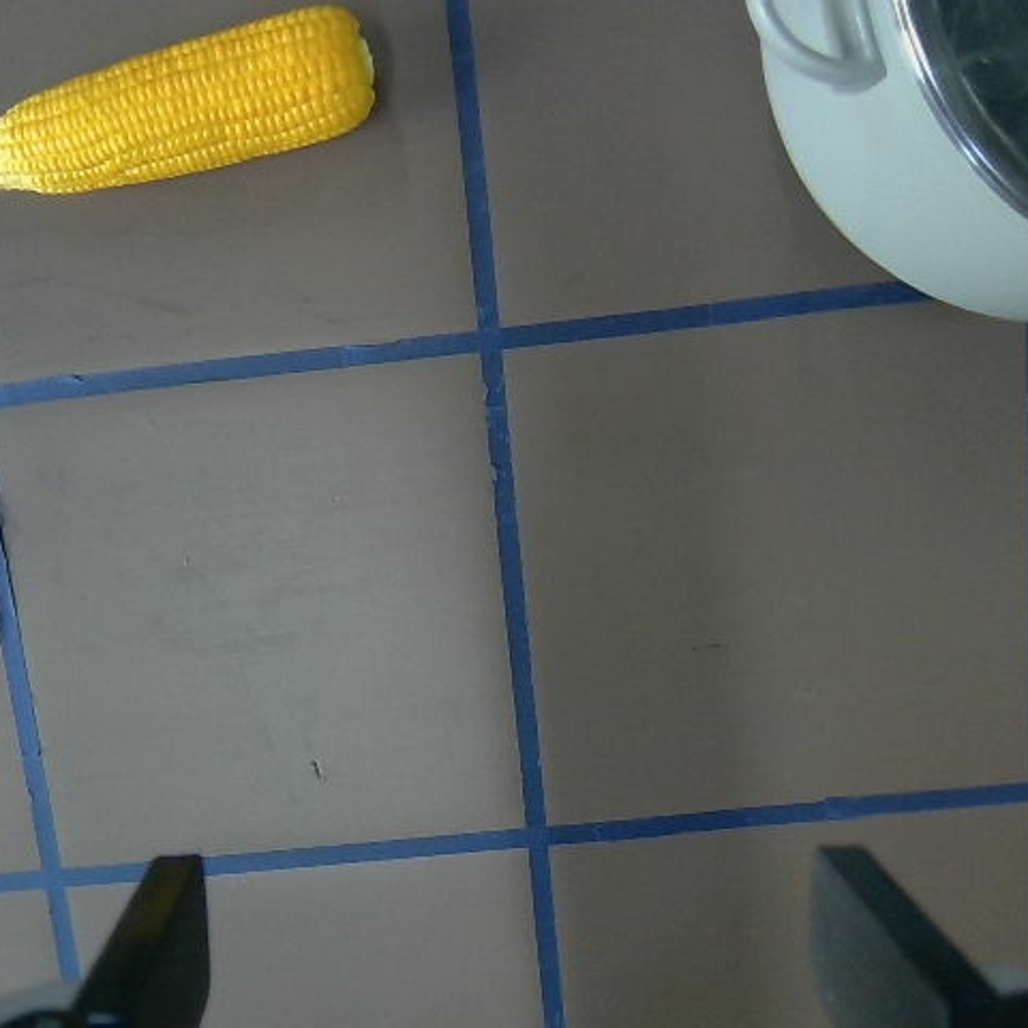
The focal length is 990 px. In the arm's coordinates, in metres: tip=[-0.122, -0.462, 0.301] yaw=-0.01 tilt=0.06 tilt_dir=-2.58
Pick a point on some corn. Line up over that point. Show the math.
Corn: at (172, 110)
Spot straight below the gripper: (480, 552)
Error right in the picture ≈ -0.122 m
Error up in the picture ≈ 0.188 m
Picture right, in the arm's axes = (cos(yaw), sin(yaw)) = (cos(-0.01), sin(-0.01)) = (1.000, -0.010)
Picture up, in the arm's axes = (-sin(yaw), cos(yaw)) = (0.010, 1.000)
Move = error right * picture right + error up * picture up = -0.122 * (1.000, -0.010) + 0.188 * (0.010, 1.000) = (-0.120, 0.189) m
New position = tip + move = (-0.122, -0.462) + (-0.120, 0.189) = (-0.242, -0.273) m
Distance to move = sqrt((-0.120)^2 + 0.189^2) = 0.224 m
Lined up before the move (within 0.02 m)? 0.224 >= 0.02, so no
